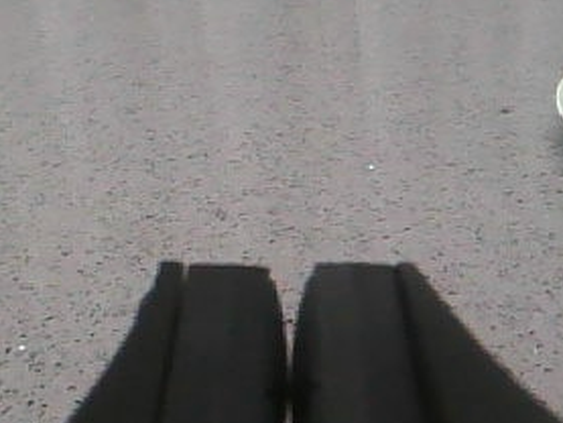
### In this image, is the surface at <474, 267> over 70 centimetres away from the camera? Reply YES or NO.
NO.

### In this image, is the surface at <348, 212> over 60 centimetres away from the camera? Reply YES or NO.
NO.

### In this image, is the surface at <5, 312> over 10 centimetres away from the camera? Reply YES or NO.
YES.

